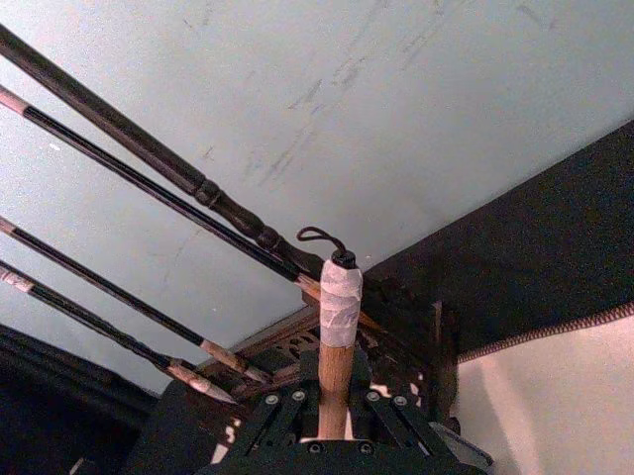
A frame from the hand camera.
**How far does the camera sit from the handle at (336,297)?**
Approximately 12.3 centimeters.

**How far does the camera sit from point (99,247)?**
Approximately 56.9 centimeters.

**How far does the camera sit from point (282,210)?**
Approximately 42.6 centimeters.

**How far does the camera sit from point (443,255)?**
Approximately 35.3 centimeters.

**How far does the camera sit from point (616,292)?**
Approximately 21.1 centimeters.

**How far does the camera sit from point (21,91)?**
Approximately 39.5 centimeters.

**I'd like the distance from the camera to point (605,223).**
Approximately 24.1 centimeters.

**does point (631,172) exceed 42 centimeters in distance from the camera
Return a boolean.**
False

